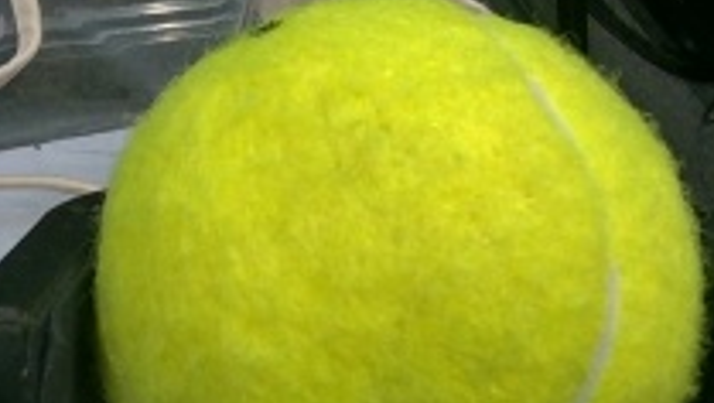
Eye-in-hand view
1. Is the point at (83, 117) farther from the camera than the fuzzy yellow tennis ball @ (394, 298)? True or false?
true
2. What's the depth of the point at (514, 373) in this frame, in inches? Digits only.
2.5
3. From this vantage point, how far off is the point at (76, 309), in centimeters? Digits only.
7.5
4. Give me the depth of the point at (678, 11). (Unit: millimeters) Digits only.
1536
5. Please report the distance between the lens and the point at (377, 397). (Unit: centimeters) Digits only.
6.3
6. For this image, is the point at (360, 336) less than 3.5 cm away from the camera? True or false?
false
